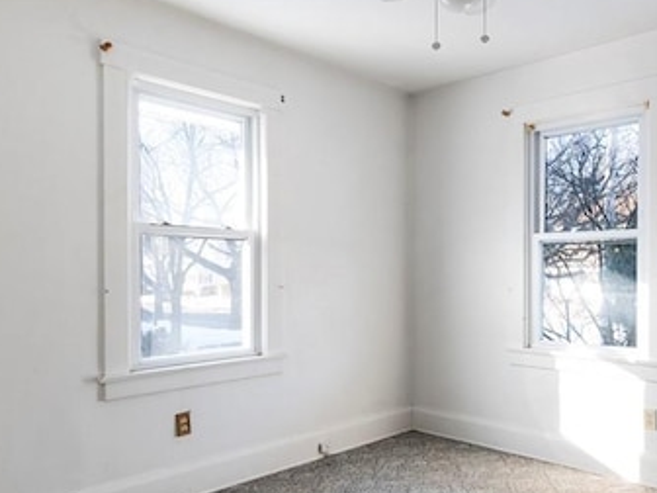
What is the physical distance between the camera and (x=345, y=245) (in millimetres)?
4084

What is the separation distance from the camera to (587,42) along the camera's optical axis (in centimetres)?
339

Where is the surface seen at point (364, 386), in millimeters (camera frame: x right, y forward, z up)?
(264, 4152, -980)

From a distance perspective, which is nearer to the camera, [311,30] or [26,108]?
[26,108]

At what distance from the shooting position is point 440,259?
429 centimetres

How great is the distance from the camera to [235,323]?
141 inches

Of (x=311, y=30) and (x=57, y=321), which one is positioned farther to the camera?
(x=311, y=30)

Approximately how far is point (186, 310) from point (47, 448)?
3.03 ft

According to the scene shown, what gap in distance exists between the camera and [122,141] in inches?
122

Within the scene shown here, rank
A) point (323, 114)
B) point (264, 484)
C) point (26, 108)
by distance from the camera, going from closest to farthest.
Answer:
point (26, 108)
point (264, 484)
point (323, 114)

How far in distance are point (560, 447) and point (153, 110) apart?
300cm

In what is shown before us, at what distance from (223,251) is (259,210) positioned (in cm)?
33

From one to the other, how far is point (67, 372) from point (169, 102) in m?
1.44

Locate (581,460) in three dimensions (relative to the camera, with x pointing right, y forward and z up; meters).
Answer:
(1.52, 3.37, -1.28)

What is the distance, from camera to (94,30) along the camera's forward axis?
120 inches

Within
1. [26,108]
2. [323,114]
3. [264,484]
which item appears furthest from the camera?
[323,114]

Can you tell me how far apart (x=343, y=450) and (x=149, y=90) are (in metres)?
2.42

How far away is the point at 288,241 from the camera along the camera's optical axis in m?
3.76

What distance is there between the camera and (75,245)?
2.93 metres

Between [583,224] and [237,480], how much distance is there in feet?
8.31

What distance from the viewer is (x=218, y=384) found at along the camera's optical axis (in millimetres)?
3385

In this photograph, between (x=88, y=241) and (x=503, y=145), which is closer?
(x=88, y=241)

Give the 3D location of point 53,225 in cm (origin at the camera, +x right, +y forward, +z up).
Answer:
(-119, 287, 8)
